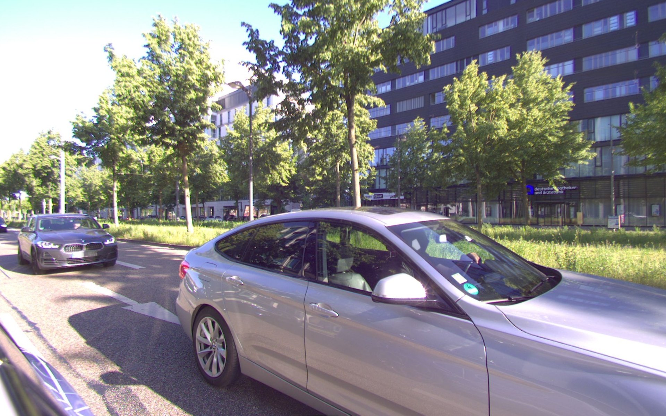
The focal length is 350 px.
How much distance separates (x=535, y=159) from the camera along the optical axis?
25.6 meters

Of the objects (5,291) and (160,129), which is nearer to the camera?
(5,291)

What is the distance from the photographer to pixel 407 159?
104ft

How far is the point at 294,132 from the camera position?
12178mm

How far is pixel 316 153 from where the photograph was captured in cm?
2531

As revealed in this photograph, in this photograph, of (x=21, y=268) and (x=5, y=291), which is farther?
(x=21, y=268)

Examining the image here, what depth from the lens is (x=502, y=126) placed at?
1856 cm

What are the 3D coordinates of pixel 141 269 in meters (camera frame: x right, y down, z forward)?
(-5.00, 1.64, 9.29)

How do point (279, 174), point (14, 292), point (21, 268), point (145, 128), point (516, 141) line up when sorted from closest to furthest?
point (14, 292), point (21, 268), point (145, 128), point (516, 141), point (279, 174)

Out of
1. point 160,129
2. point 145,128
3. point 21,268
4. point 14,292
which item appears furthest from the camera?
point 145,128

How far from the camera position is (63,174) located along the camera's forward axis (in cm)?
3331

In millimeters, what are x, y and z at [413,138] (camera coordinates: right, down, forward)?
(8300, -6435, 33466)

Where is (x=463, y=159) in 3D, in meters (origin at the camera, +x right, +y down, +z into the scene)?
(6.88, -2.35, 17.53)

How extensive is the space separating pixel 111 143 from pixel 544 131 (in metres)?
29.6

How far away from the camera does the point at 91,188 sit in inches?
2456

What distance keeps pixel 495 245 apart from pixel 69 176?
4801cm

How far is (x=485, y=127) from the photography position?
1743cm

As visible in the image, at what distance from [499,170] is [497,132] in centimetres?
927

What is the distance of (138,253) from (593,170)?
41.4 m

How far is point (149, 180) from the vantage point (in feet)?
153

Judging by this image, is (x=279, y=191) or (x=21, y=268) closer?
(x=21, y=268)

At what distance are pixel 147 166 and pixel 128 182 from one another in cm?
933

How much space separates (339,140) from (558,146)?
610 inches
